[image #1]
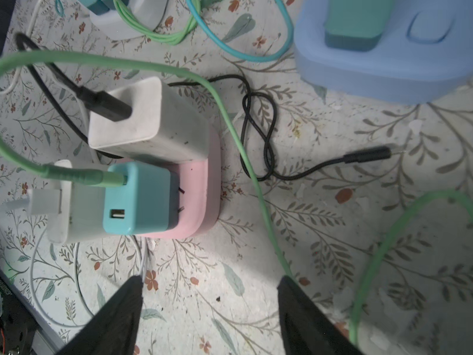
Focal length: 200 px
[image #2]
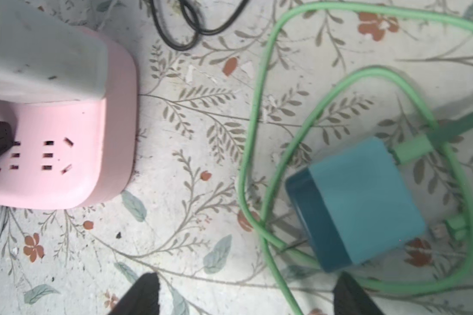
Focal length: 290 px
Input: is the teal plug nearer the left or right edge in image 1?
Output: left
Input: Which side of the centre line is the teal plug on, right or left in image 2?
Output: right
